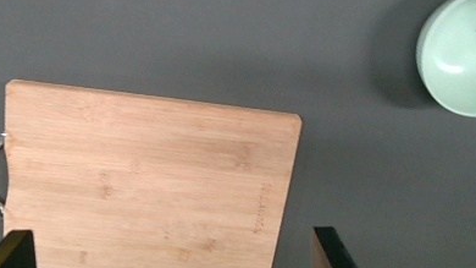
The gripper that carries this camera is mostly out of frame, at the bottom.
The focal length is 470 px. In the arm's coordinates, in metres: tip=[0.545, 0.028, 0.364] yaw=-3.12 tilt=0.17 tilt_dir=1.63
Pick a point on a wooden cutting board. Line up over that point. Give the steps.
Wooden cutting board: pixel (140, 187)
Spot straight below the gripper: (193, 51)
Gap right in the image: about -0.065 m
Gap up in the image: about -0.160 m
Image right, in the arm's axes = (cos(yaw), sin(yaw)) = (cos(-3.12), sin(-3.12)) = (-1.000, -0.022)
Image up, in the arm's axes = (-sin(yaw), cos(yaw)) = (0.022, -1.000)
Move = gap right * image right + gap up * image up = -0.065 * (-1.000, -0.022) + (-0.160) * (0.022, -1.000) = (0.061, 0.161) m
Goal = tip + move = (0.545, 0.028) + (0.061, 0.161) = (0.606, 0.189) m
Length of the move = sqrt(0.061^2 + 0.161^2) = 0.172 m
Lined up already (within 0.02 m)? 0.172 >= 0.02, so no
